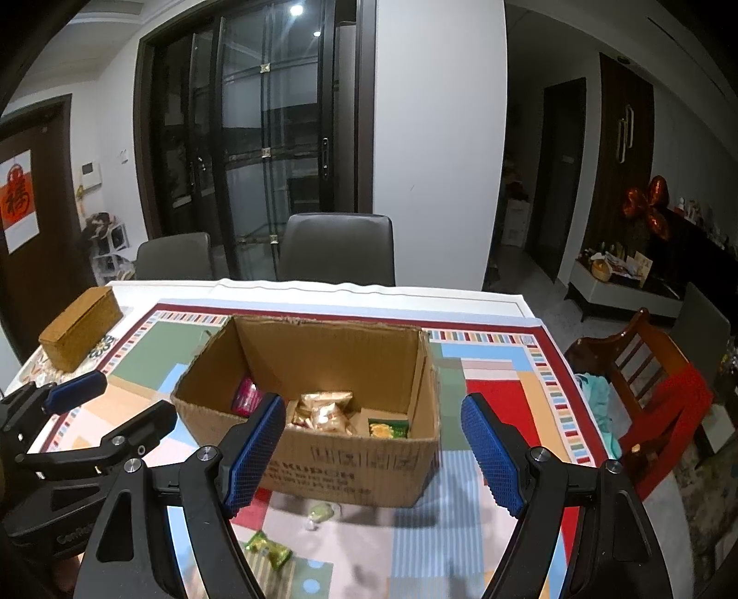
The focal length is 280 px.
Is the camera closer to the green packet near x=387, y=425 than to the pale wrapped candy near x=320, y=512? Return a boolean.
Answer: False
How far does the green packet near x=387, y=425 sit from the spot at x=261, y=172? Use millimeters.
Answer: 1489 millimeters.
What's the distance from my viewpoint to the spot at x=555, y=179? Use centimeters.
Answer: 232.0 centimeters.
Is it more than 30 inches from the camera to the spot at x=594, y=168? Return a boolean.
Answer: True
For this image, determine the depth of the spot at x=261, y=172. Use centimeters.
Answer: 132.5 centimeters.
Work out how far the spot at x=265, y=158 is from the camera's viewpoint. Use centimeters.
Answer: 127.8 centimeters.
